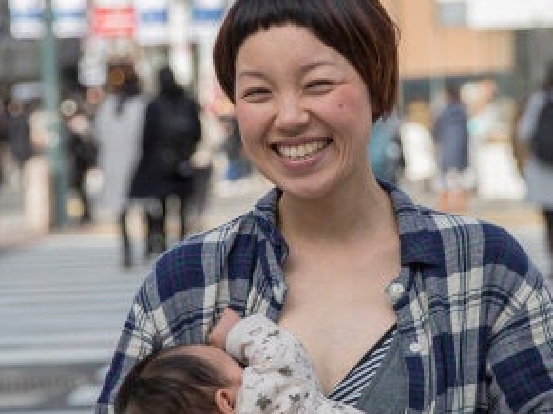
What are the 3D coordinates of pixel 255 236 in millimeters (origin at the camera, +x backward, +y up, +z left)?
(-2816, -44, 31)

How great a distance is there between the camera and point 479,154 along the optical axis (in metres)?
29.8

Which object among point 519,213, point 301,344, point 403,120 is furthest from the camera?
point 403,120

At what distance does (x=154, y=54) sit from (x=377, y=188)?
6505 centimetres

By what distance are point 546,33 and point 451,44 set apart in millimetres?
17285

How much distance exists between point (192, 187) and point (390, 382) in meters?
16.5

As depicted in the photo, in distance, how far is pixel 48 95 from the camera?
1041 inches

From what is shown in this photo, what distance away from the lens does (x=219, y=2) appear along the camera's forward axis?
1478 inches

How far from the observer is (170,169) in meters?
18.4

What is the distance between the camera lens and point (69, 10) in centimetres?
4125

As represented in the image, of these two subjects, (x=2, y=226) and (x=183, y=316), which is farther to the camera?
(x=2, y=226)

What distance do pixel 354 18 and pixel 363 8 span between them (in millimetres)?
24

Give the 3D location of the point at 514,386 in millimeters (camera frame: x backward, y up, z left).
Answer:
(-2705, -256, -339)

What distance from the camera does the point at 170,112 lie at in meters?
18.5

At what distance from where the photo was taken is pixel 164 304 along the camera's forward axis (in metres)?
2.80

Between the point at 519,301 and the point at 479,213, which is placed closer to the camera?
the point at 519,301

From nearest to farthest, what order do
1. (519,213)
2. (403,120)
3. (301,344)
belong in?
(301,344) → (519,213) → (403,120)

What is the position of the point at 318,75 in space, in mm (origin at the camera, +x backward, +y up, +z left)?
(-2682, 186, -59)

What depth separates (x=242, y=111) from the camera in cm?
274

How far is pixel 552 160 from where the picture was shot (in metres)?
15.9

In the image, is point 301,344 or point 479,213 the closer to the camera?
point 301,344

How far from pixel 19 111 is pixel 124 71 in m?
18.5

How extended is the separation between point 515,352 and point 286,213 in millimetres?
404
